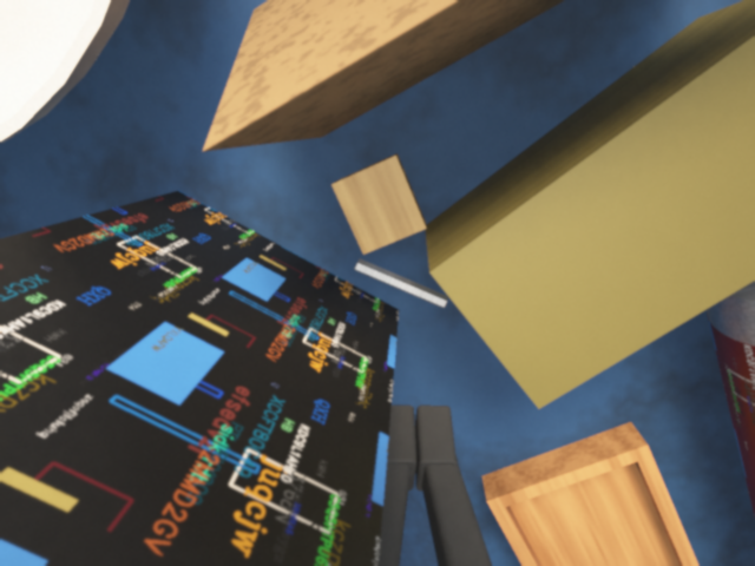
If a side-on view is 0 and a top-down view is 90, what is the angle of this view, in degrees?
71
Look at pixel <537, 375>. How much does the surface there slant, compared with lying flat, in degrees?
0
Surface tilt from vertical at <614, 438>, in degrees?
0
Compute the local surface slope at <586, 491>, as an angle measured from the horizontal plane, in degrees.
0
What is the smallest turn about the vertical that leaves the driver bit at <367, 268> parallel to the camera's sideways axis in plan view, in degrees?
23
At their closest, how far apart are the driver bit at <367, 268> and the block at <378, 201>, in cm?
0.5
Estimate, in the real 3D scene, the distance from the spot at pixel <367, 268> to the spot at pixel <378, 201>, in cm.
2.8
